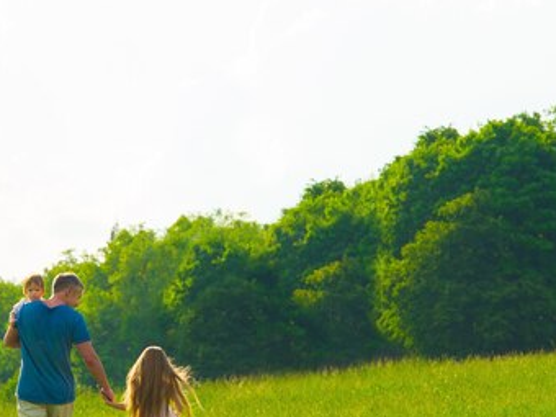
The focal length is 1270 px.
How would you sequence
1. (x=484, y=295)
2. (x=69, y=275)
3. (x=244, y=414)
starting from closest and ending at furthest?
1. (x=69, y=275)
2. (x=244, y=414)
3. (x=484, y=295)

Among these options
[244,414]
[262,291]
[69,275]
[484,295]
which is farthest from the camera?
[262,291]

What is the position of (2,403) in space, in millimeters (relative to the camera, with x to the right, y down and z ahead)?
(-6395, 4520, 29232)

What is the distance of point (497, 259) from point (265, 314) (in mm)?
14368

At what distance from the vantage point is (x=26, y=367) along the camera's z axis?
13.9 m

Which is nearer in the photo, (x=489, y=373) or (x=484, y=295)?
(x=489, y=373)

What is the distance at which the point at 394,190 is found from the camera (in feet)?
232

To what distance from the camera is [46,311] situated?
13.8 m

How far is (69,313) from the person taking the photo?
45.1 ft

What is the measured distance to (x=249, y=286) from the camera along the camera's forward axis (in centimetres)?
6947

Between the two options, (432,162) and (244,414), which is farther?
(432,162)

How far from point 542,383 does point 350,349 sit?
47.0 meters

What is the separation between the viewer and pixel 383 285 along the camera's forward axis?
65291mm

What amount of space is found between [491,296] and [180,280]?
23737 millimetres

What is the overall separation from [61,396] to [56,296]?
3.63 ft

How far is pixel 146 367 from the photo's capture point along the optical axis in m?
14.9

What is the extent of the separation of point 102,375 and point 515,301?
155 ft

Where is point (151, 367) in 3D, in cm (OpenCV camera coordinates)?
(-149, 186, 1487)

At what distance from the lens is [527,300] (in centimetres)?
5900

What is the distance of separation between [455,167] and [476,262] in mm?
6982

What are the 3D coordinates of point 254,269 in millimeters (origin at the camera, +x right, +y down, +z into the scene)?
(-1339, 3414, 71678)

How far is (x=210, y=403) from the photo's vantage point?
86.9ft

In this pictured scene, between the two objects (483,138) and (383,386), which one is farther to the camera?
(483,138)
